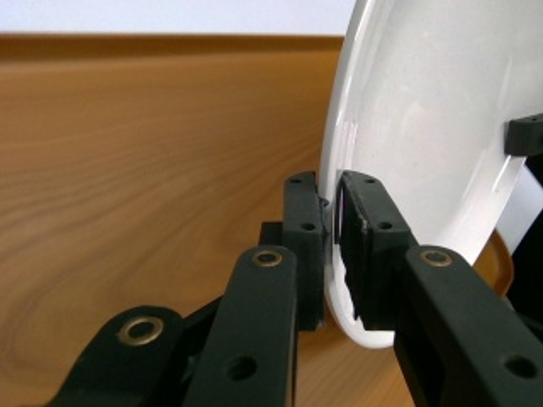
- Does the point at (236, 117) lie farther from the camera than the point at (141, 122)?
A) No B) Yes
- B
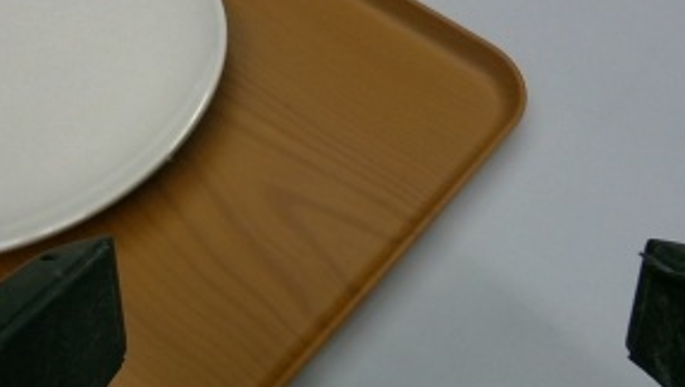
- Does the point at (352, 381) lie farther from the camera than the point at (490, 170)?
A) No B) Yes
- A
